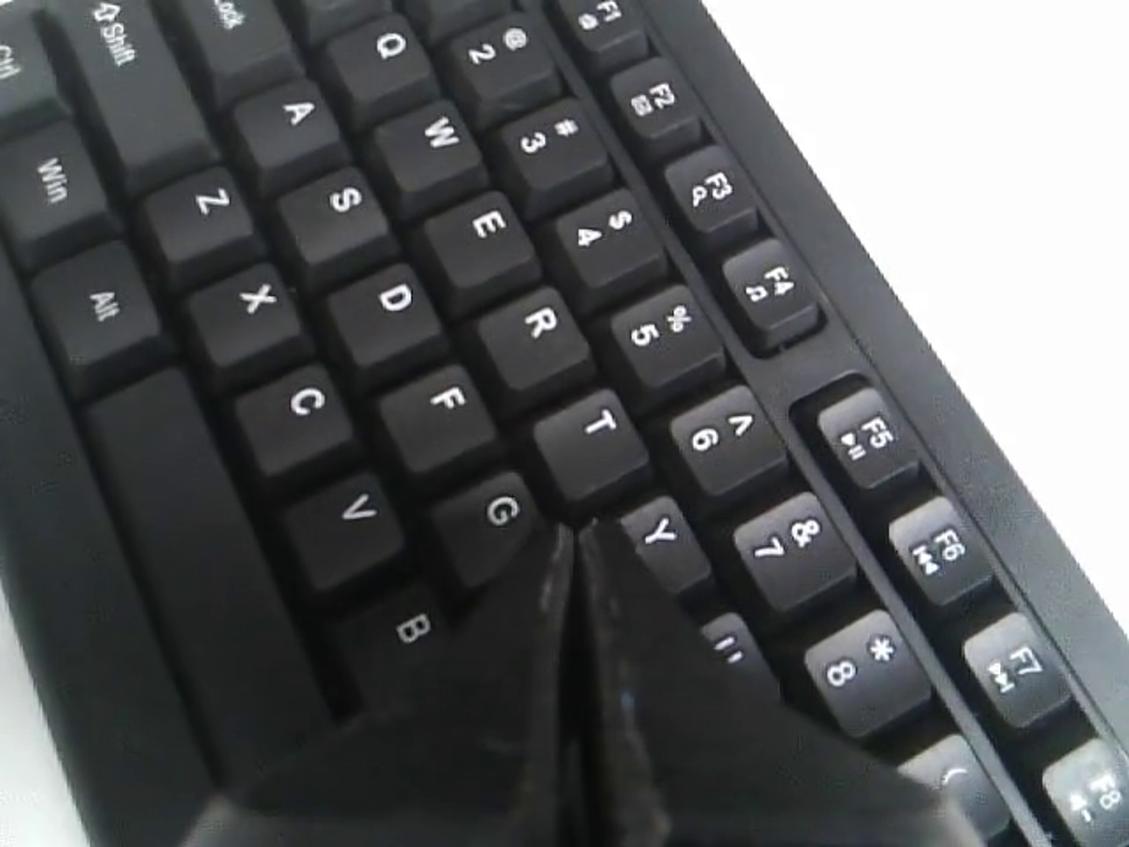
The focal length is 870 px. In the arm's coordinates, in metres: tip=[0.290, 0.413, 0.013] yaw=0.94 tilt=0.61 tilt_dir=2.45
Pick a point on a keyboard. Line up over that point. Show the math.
Keyboard: at (381, 286)
Spot straight below the gripper: (572, 630)
Offset right in the image: about -0.031 m
Offset up in the image: about 0.052 m
Image right, in the arm's axes = (cos(yaw), sin(yaw)) = (cos(0.94), sin(0.94)) = (0.590, 0.808)
Image up, in the arm's axes = (-sin(yaw), cos(yaw)) = (-0.808, 0.590)
Move = offset right * image right + offset up * image up = -0.031 * (0.590, 0.808) + 0.052 * (-0.808, 0.590) = (-0.060, 0.006) m
New position = tip + move = (0.290, 0.413) + (-0.060, 0.006) = (0.230, 0.419) m
Distance to move = sqrt((-0.060)^2 + 0.006^2) = 0.060 m
Lined up before the move (within 0.02 m)? 0.060 >= 0.02, so no
